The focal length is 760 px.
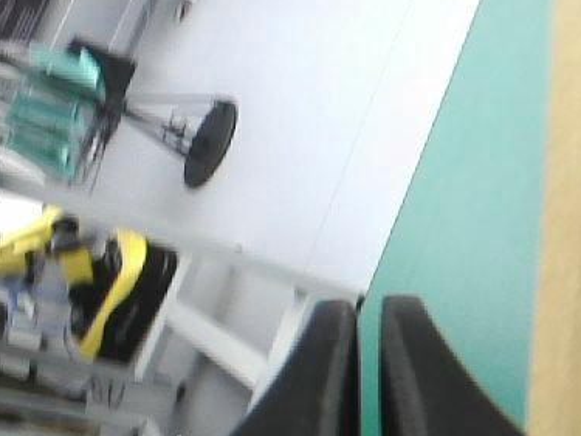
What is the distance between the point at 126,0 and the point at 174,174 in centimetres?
198.4

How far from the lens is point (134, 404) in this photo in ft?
10.50

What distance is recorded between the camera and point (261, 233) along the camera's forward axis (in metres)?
2.81

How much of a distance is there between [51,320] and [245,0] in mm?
1847

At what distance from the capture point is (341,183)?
247.3 centimetres

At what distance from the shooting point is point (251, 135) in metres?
3.22

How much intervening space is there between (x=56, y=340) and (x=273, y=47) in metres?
1.73

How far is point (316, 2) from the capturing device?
3.19 metres

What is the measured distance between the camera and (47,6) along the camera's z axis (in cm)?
504.8

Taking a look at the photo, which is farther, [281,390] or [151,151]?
[151,151]

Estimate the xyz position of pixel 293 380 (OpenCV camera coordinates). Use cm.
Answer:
(0.0, 1.9, 9.2)

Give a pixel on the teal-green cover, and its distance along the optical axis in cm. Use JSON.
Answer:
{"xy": [490, 207], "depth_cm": 54.5}

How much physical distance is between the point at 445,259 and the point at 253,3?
11.436 ft

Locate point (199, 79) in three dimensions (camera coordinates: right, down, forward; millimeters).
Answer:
(-484, -735, 4083)

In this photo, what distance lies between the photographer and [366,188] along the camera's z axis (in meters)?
2.34

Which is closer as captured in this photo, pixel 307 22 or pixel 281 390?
pixel 281 390

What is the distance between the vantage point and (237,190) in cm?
311.7

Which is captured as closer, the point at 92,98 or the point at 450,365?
the point at 450,365
